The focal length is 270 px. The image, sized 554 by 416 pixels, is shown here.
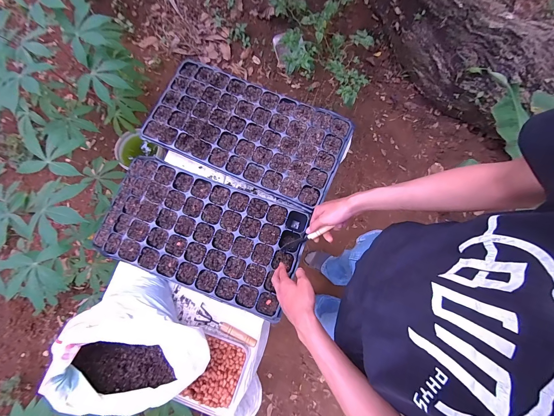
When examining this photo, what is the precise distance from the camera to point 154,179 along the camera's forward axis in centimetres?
69.7

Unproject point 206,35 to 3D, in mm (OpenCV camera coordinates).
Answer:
(-432, -1058, 1650)

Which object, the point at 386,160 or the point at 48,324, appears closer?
the point at 48,324

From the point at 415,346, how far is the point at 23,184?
185.6cm

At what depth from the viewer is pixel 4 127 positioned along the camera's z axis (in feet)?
4.428

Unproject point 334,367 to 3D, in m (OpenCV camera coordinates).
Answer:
(0.086, 0.239, 0.404)

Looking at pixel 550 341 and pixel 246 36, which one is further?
pixel 246 36

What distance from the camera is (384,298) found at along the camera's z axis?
39.6 centimetres

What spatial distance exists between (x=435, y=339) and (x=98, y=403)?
562mm

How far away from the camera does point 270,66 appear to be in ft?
5.322

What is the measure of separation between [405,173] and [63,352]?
5.764 ft

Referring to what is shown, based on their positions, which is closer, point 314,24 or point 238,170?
point 238,170

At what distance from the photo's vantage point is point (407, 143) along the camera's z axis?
1745 millimetres

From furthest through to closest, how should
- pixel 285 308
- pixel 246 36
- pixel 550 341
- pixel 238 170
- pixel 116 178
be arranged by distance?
1. pixel 246 36
2. pixel 116 178
3. pixel 238 170
4. pixel 285 308
5. pixel 550 341

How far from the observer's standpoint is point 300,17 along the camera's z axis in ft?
3.445

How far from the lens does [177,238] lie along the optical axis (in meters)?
0.670

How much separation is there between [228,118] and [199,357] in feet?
1.882

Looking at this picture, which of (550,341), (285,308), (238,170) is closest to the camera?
(550,341)

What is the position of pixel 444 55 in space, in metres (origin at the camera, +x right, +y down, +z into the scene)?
(0.971, -0.882, 1.558)

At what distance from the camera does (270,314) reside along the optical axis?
0.624 meters

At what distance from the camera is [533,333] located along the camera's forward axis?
208mm

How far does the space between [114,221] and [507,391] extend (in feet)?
2.570

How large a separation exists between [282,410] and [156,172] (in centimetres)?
122.4
